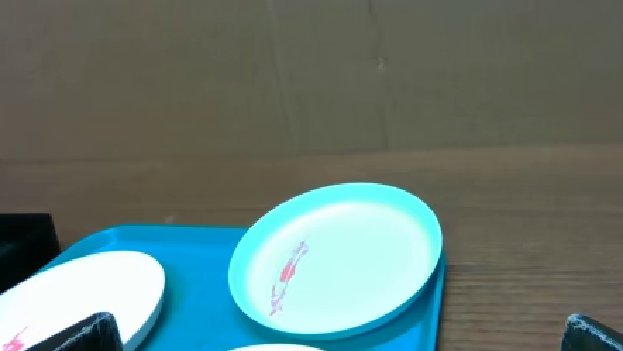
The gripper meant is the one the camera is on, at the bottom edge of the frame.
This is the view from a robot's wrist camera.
side shift to align with the white plate seen at <109, 281> - left: 224mm
the white plate seen at <109, 281> offset from the jaw tips along pointing direction - 285mm
